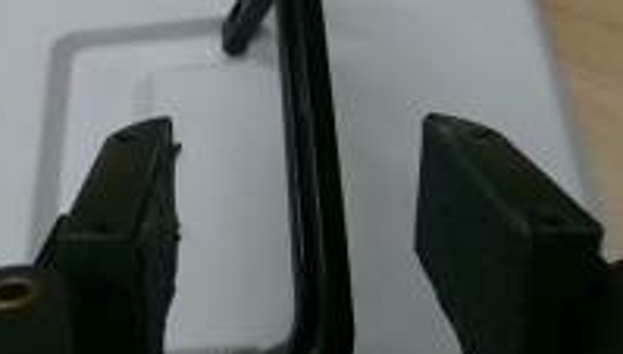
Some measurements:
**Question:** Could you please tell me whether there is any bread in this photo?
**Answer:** No, there is no bread in the photo.

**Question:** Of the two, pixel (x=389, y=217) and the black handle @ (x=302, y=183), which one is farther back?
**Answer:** pixel (x=389, y=217)

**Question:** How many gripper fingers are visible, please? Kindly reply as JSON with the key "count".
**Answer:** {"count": 2}

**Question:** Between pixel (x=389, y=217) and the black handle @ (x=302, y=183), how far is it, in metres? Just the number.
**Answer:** 0.04

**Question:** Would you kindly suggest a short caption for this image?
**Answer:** Gripper poised around a black bar

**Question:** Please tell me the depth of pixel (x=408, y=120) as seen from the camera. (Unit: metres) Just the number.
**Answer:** 0.18

